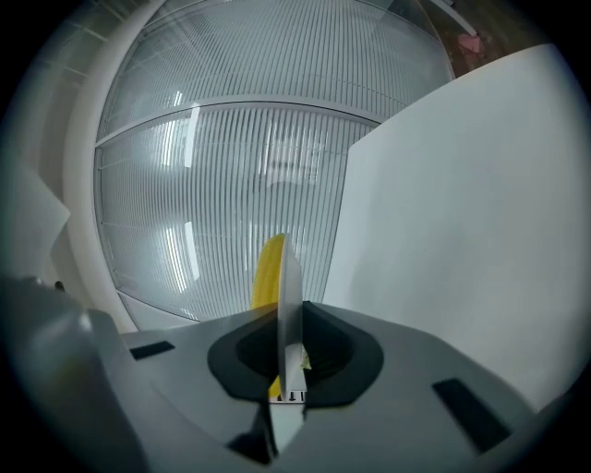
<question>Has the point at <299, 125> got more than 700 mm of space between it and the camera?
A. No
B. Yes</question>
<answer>A</answer>
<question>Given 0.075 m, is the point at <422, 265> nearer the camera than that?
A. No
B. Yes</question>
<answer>A</answer>
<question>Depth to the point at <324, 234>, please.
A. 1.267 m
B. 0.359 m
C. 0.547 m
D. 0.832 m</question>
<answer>C</answer>
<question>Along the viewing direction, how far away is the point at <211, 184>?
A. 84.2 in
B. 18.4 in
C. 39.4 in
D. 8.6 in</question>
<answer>B</answer>
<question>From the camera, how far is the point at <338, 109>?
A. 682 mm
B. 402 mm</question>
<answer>B</answer>
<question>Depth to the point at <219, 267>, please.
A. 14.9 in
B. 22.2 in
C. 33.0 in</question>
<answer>B</answer>
